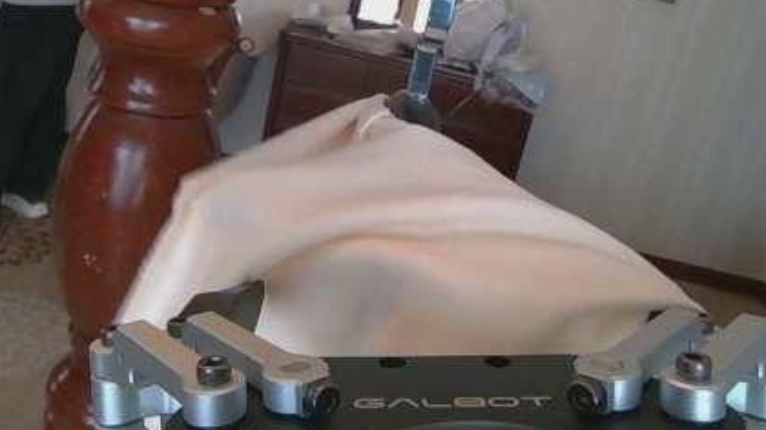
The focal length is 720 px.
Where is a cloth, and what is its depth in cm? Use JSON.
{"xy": [17, 133], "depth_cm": 250.4}
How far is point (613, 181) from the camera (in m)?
3.702
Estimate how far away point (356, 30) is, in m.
3.250
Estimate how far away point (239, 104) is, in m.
3.627
